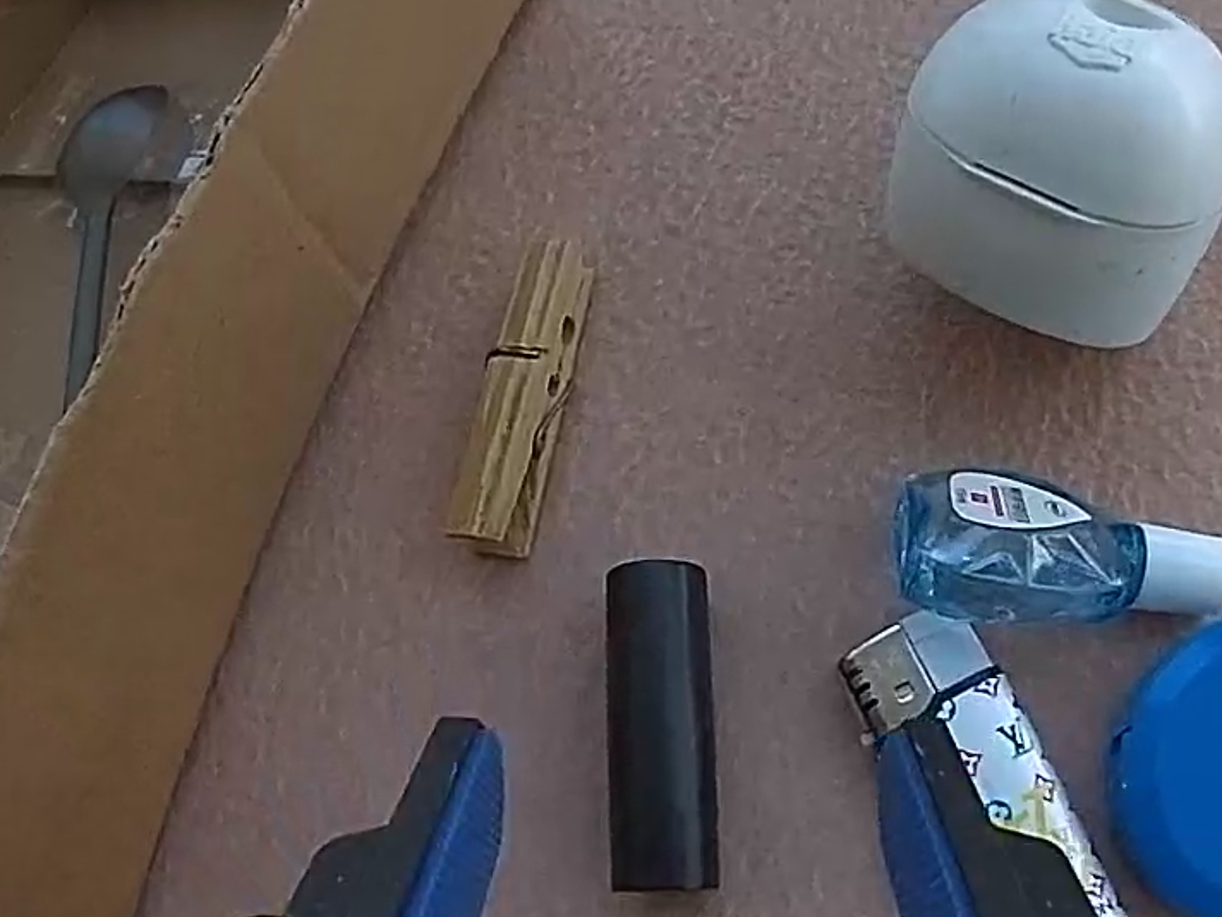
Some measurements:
Query: Rotate this picture by 180°. Which side is the wooden clothespin at (x=526, y=395) on relative to the grey spoon at (x=115, y=155), right or left?
Result: left
Query: Tallying items from right to left across the image, does the grey spoon at (x=115, y=155) get tallied before the black cylinder at (x=663, y=725)?
Result: no
Query: Which side of the small blue bottle at (x=1042, y=567) is the midpoint between the small blue bottle at (x=1042, y=567) and the wooden clothespin at (x=526, y=395), right or left?
Result: left
